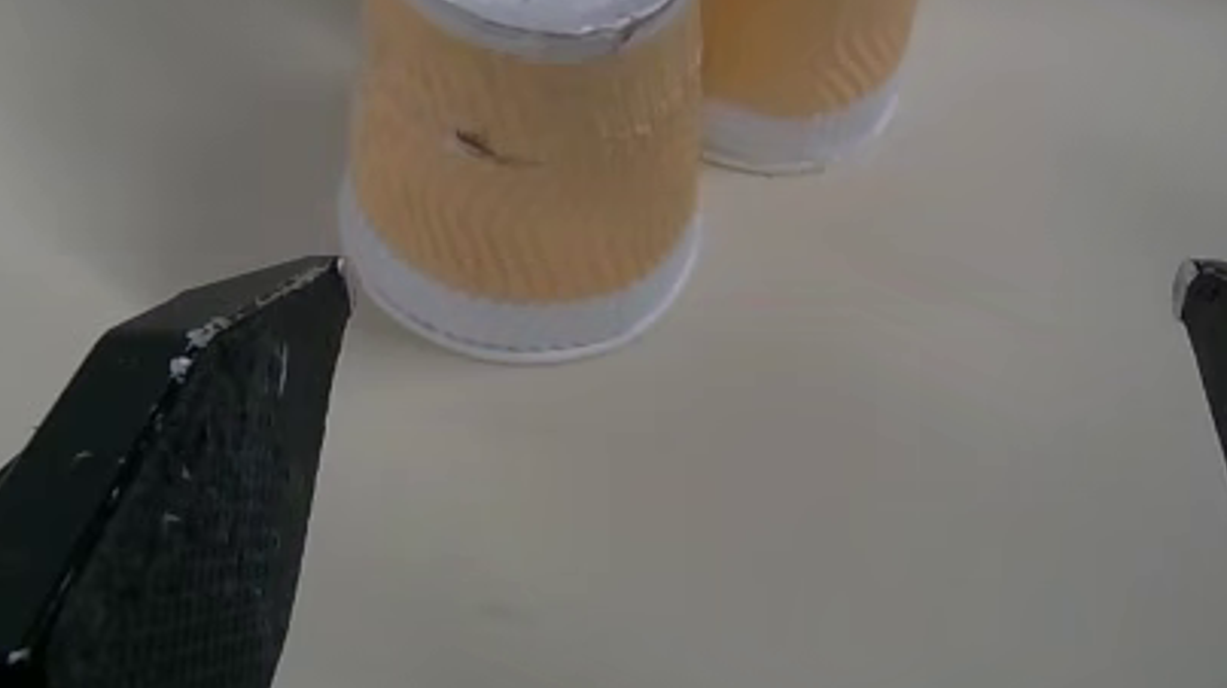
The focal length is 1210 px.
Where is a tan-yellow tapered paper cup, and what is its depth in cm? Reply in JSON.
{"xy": [522, 229], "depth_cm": 21.0}
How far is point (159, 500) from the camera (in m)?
0.07
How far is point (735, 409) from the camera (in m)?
0.24
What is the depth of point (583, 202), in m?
0.21
